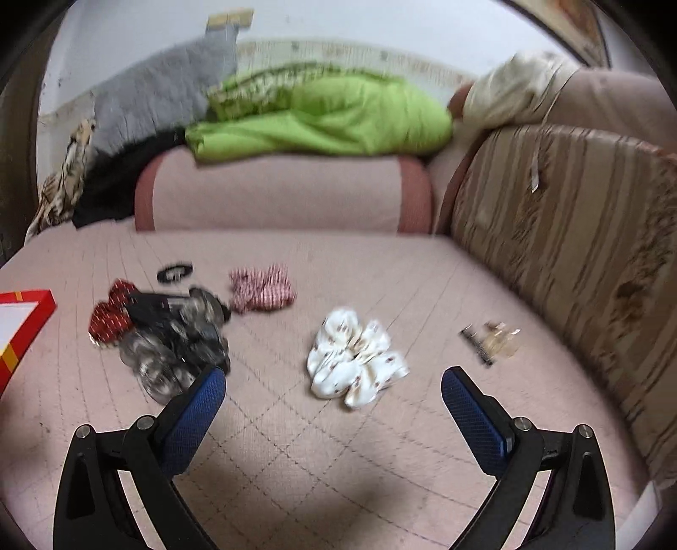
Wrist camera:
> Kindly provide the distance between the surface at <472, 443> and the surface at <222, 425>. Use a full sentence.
In the real scene, the surface at <472, 443> and the surface at <222, 425> are separated by 17.5 cm, point to point.
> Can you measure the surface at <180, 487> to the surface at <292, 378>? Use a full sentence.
The real-world distance between the surface at <180, 487> and the surface at <292, 378> is approximately 13.9 cm.
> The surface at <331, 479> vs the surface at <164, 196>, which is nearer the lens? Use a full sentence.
Out of the surface at <331, 479> and the surface at <164, 196>, closest to the camera is the surface at <331, 479>.
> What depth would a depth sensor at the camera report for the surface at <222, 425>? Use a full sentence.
The surface at <222, 425> has a depth from the camera of 17.0 cm.
